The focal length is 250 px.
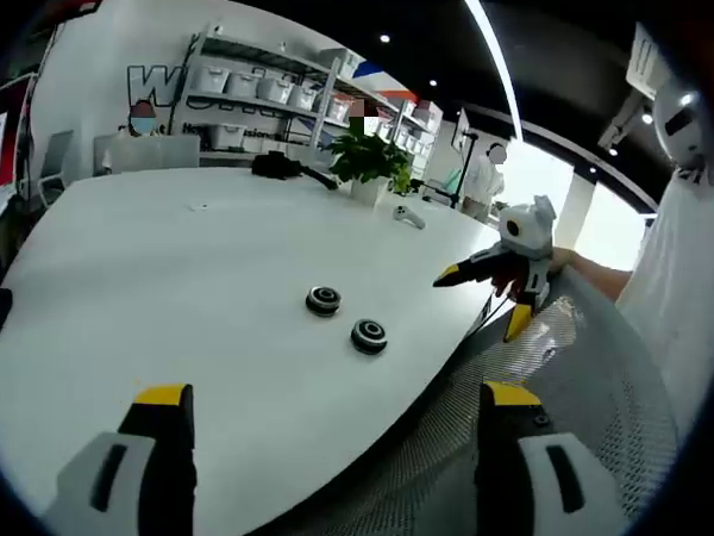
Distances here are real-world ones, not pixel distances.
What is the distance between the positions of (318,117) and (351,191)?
72.09 inches

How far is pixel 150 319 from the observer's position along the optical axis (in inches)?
8.04

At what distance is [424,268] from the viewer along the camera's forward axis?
0.547m

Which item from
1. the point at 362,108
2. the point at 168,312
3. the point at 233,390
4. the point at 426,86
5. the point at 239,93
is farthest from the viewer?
the point at 426,86

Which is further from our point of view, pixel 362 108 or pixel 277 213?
pixel 362 108

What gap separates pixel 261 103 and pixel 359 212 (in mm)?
1849

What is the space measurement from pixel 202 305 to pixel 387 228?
0.595 metres

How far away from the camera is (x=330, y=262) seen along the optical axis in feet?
1.455

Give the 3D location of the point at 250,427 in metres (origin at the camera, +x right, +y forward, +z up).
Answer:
(-0.083, 0.157, -0.126)

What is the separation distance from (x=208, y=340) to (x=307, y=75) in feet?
10.581

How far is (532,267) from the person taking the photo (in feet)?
0.878

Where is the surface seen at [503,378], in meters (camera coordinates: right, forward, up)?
(0.170, 0.232, -0.124)

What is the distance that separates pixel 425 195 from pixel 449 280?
171.8 centimetres

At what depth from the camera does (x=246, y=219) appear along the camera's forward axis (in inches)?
20.22

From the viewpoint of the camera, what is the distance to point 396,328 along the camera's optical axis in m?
0.330

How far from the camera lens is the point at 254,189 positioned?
747 mm

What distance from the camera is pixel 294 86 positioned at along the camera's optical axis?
192.6cm

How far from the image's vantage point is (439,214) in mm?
1293

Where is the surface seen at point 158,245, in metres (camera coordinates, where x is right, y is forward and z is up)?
(-0.331, 0.324, 0.039)

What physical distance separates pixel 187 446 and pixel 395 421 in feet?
0.625

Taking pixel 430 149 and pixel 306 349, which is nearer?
pixel 306 349

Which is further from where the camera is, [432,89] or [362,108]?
[432,89]

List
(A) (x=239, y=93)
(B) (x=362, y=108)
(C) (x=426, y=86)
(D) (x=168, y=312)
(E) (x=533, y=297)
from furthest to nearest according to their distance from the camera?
(C) (x=426, y=86) → (B) (x=362, y=108) → (A) (x=239, y=93) → (E) (x=533, y=297) → (D) (x=168, y=312)
